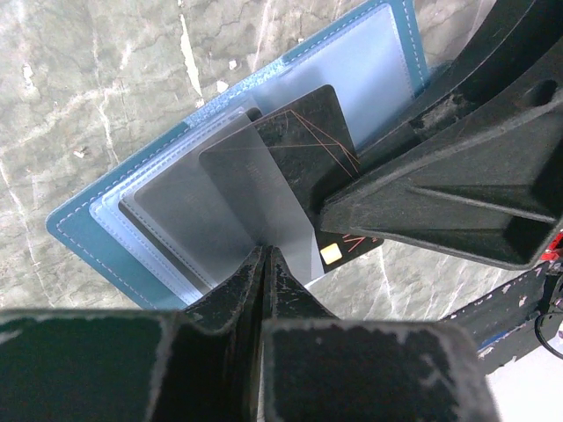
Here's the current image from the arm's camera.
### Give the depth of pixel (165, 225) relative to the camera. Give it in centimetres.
12.9 centimetres

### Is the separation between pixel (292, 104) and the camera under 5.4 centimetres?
No

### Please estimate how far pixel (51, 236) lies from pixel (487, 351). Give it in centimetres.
35.0 centimetres

